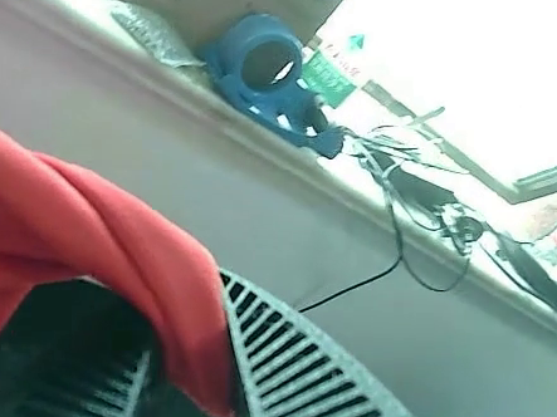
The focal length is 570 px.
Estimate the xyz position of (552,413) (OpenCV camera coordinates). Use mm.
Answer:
(484, 364, 1084)

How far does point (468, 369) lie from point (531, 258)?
205 millimetres

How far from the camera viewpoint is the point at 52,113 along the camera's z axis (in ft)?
1.65

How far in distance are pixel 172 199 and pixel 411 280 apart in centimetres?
36.3

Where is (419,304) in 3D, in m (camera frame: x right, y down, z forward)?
(0.194, 0.133, 0.824)

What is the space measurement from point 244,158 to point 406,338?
0.41 m

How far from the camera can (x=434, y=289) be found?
0.81m

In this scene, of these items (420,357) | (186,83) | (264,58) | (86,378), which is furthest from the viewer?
(420,357)

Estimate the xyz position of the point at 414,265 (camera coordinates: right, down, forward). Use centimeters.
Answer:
(17.8, 7.5, 77.9)

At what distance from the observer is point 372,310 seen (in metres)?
0.81

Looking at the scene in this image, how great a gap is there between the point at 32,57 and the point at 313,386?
18.21 inches

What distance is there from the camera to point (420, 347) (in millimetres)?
879

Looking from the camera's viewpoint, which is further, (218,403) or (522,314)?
(522,314)

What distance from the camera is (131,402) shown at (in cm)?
8.8

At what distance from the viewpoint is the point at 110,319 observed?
0.11m

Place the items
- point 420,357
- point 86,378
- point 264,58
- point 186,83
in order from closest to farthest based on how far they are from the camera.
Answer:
point 86,378 → point 186,83 → point 264,58 → point 420,357

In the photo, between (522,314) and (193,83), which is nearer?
(193,83)

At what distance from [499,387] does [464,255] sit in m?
0.31

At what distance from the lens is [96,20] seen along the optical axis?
19.06 inches

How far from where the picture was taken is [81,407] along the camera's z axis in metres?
0.09

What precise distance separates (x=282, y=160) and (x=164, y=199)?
13.5 centimetres

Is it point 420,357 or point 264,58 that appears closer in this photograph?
point 264,58

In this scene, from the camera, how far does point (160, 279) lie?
4.31 inches
